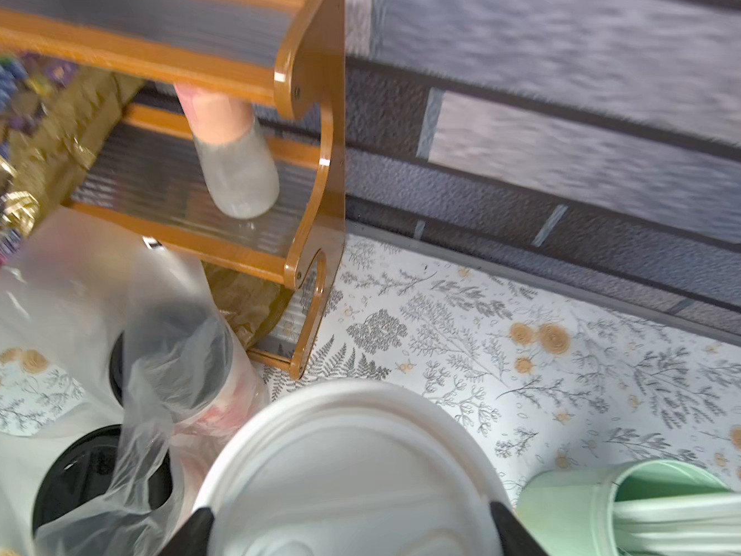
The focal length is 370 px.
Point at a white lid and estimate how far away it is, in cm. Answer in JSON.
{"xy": [352, 485], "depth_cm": 8.5}
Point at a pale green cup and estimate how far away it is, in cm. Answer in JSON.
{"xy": [567, 499], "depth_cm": 30.9}
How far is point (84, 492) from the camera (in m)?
0.23
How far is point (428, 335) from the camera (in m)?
0.47
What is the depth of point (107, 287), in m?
0.25
